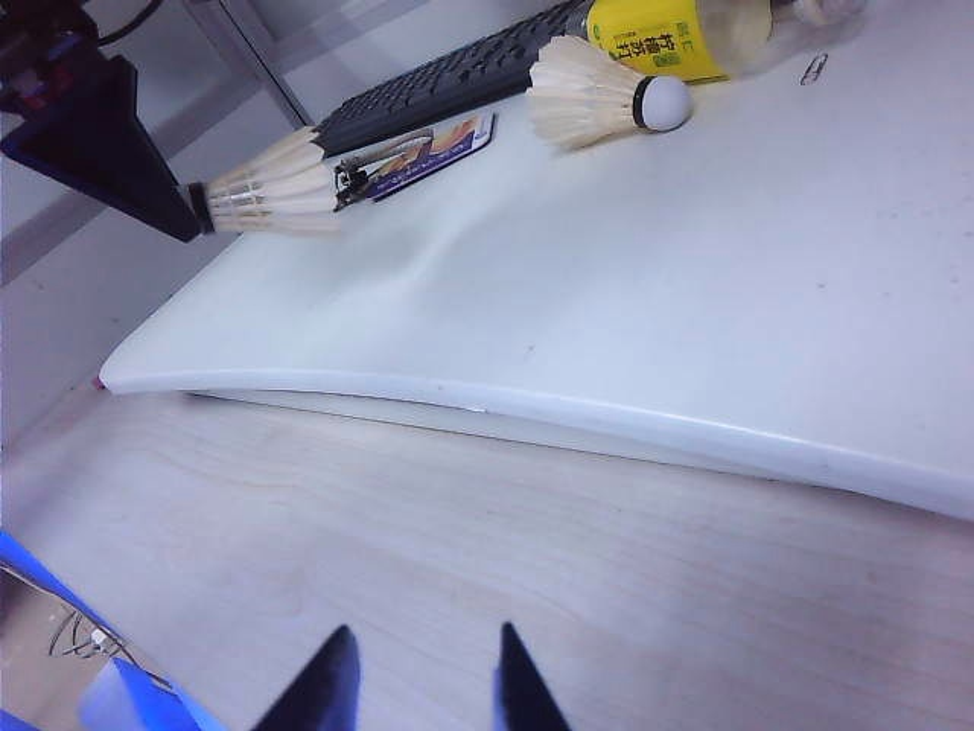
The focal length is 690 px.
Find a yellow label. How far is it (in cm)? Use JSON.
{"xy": [655, 37], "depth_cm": 38.4}
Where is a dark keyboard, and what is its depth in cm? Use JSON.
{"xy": [484, 72], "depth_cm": 57.2}
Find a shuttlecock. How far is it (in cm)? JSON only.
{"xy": [586, 98], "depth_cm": 38.1}
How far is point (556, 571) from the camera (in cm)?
27.2
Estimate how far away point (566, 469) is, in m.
0.31
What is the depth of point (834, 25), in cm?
36.8
